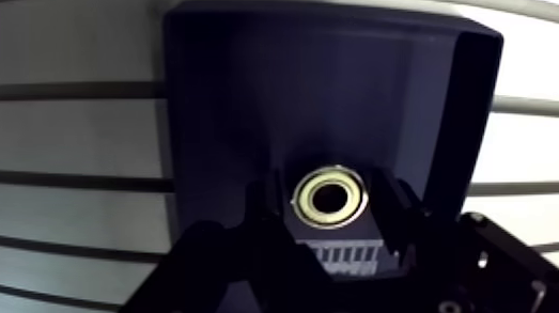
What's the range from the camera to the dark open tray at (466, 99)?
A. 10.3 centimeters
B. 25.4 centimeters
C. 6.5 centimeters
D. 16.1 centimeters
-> D. 16.1 centimeters
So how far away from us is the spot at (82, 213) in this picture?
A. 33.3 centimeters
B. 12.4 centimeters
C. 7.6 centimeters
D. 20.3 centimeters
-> D. 20.3 centimeters
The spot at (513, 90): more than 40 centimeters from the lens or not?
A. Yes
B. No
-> B. No
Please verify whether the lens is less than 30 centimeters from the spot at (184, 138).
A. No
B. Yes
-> B. Yes
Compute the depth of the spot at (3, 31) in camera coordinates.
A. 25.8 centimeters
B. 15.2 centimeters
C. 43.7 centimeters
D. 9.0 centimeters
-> B. 15.2 centimeters
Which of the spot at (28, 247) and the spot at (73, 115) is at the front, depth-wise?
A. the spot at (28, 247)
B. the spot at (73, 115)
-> B. the spot at (73, 115)
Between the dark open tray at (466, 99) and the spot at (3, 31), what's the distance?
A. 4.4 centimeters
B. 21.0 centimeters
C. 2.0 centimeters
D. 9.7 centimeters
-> B. 21.0 centimeters
